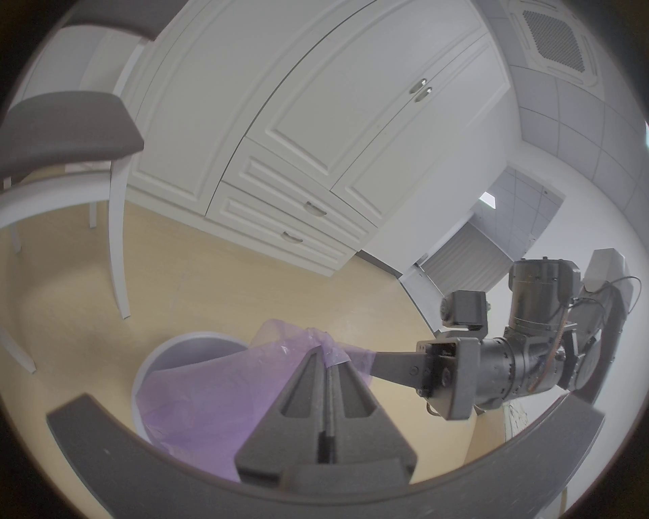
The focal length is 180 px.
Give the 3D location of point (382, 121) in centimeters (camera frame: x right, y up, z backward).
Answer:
(23.0, 55.1, -56.0)

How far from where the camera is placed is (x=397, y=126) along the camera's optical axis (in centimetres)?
58.6

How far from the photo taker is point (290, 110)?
0.469m

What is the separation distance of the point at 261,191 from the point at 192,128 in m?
0.341

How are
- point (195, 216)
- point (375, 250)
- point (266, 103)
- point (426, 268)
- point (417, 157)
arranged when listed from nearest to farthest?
point (266, 103), point (195, 216), point (417, 157), point (375, 250), point (426, 268)

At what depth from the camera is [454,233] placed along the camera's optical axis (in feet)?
18.550

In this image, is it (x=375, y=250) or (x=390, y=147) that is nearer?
(x=390, y=147)

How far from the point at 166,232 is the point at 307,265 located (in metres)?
0.720

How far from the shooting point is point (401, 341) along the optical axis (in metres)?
1.170

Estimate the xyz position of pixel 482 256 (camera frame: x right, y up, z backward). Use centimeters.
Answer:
(525.7, 14.4, -457.4)

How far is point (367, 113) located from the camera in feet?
1.733

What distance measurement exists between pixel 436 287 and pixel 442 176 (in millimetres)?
5292

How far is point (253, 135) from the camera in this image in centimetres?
49.0

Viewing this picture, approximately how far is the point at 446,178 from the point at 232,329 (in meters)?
2.127

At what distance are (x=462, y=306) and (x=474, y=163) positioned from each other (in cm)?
230.0

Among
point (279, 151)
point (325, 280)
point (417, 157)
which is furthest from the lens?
point (325, 280)

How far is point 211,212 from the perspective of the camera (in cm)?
63.0

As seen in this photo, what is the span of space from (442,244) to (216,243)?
23.300 ft

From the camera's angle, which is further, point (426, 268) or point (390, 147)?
point (426, 268)

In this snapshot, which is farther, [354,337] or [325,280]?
[325,280]

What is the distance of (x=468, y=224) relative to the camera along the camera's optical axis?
5348 mm

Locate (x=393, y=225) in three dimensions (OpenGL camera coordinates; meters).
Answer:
(0.725, 0.364, -1.741)

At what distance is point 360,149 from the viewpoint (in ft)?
2.058
